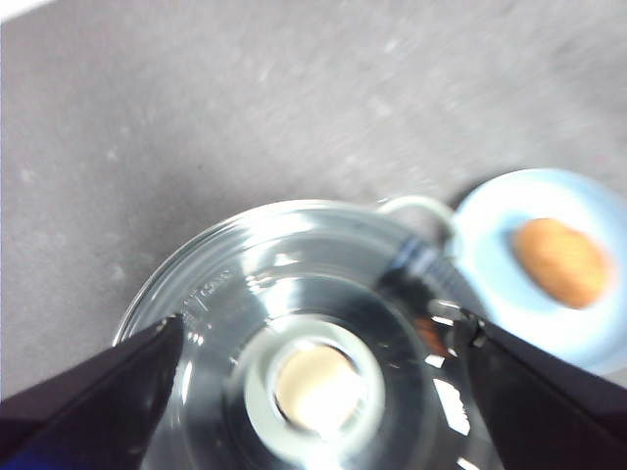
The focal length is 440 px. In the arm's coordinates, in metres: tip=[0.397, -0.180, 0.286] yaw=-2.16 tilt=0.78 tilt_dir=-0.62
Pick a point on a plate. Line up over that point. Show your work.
Plate: pixel (586, 337)
Where the gripper would land: (317, 369)
Offset right in the picture ≈ 0.254 m
Offset up in the picture ≈ 0.053 m
Picture right, in the arm's axes = (cos(yaw), sin(yaw)) = (cos(-2.16), sin(-2.16)) = (-0.556, -0.831)
Picture up, in the arm's axes = (-sin(yaw), cos(yaw)) = (0.831, -0.556)
Move = offset right × picture right + offset up × picture up = 0.254 × (-0.556, -0.831) + 0.053 × (0.831, -0.556) = (-0.097, -0.241) m
New position = tip + move = (0.397, -0.180) + (-0.097, -0.241) = (0.300, -0.421) m
Distance to move = √((-0.097)² + (-0.241)²) = 0.260 m
Lined up before moving (within 0.02 m)? 0.260 ≥ 0.02, so no
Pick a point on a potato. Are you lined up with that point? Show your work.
Potato: pixel (560, 258)
Where the gripper would land: (317, 369)
Offset right in the picture ≈ 0.215 m
Offset up in the picture ≈ 0.110 m
Picture right, in the arm's axes = (cos(yaw), sin(yaw)) = (cos(-2.16), sin(-2.16)) = (-0.556, -0.831)
Picture up, in the arm's axes = (-sin(yaw), cos(yaw)) = (0.831, -0.556)
Move = offset right × picture right + offset up × picture up = 0.215 × (-0.556, -0.831) + 0.110 × (0.831, -0.556) = (-0.028, -0.240) m
New position = tip + move = (0.397, -0.180) + (-0.028, -0.240) = (0.369, -0.420) m
Distance to move = √((-0.028)² + (-0.240)²) = 0.242 m
Lined up (within 0.02 m)? 0.242 ≥ 0.02, so no
